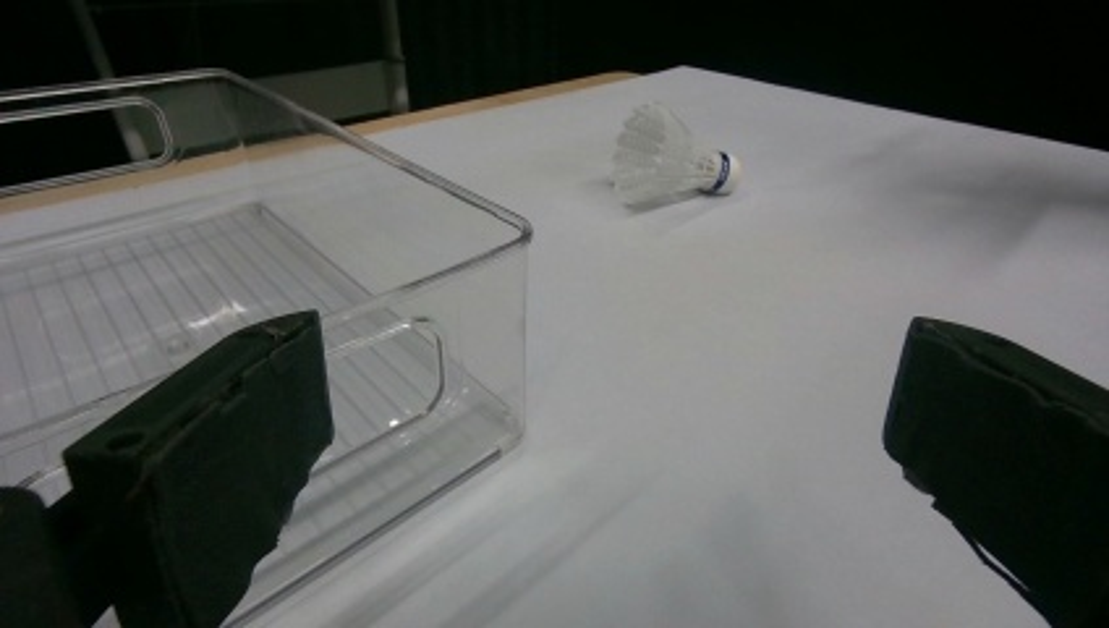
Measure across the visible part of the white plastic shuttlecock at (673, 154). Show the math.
Physical size ≈ 5.2 cm
Edge pixels: (667, 111), (679, 196)
Size in pixels = √((679 − 667)² + (196 − 111)²) = 86 px
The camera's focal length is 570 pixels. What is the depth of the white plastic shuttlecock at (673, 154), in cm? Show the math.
Distance = focal length × physical size ÷ size in pixels = 570 × 5.2 ÷ 86 = 34.5 cm
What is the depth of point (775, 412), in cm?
21.0
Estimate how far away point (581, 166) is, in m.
0.411
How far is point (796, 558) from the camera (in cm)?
16.2
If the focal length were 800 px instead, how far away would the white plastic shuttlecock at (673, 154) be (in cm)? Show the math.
Distance = focal length × physical size ÷ size in pixels = 800 × 5.2 ÷ 86 = 48.4 cm
